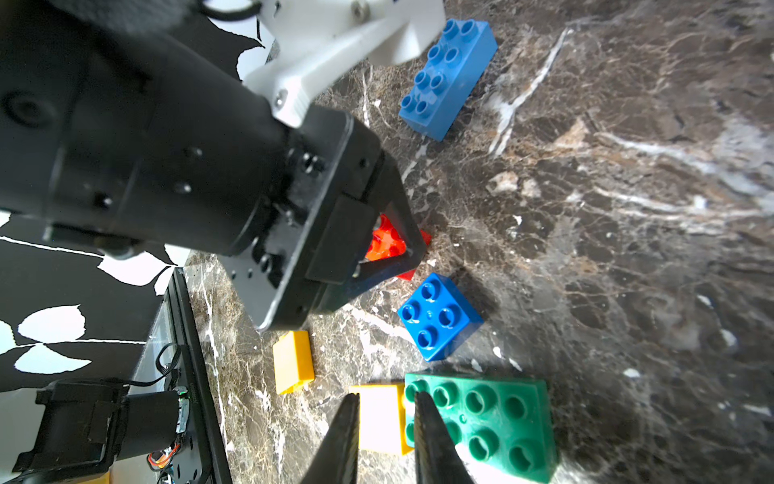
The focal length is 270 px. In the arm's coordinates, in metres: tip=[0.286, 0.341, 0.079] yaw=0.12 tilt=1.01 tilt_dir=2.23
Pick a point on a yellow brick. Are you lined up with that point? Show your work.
Yellow brick: pixel (294, 372)
Spot straight below the gripper: (443, 392)
Gap right in the picture ~ -0.135 m
Gap up in the picture ~ 0.002 m
Picture right, in the arm's axes = (cos(yaw), sin(yaw)) = (cos(0.12), sin(0.12)) = (0.993, 0.120)
Picture up, in the arm's axes = (-sin(yaw), cos(yaw)) = (-0.120, 0.993)
Move = gap right * picture right + gap up * picture up = -0.135 * (0.993, 0.120) + 0.002 * (-0.120, 0.993) = (-0.134, -0.014) m
Target = tip + move = (0.286, 0.341) + (-0.134, -0.014) = (0.152, 0.327) m
Length of the move = sqrt((-0.134)**2 + (-0.014)**2) = 0.135 m
Lined up (within 0.02 m)? 0.135 >= 0.02, so no
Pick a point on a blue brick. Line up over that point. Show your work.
Blue brick: pixel (460, 56)
Spot straight below the gripper: (443, 392)
Gap right in the picture ~ 0.028 m
Gap up in the picture ~ 0.175 m
Picture right, in the arm's axes = (cos(yaw), sin(yaw)) = (cos(0.12), sin(0.12)) = (0.993, 0.120)
Picture up, in the arm's axes = (-sin(yaw), cos(yaw)) = (-0.120, 0.993)
Move = gap right * picture right + gap up * picture up = 0.028 * (0.993, 0.120) + 0.175 * (-0.120, 0.993) = (0.007, 0.177) m
Target = tip + move = (0.286, 0.341) + (0.007, 0.177) = (0.293, 0.518) m
Length of the move = sqrt(0.007**2 + 0.177**2) = 0.177 m
Lined up before moving (within 0.02 m)? 0.177 >= 0.02, so no
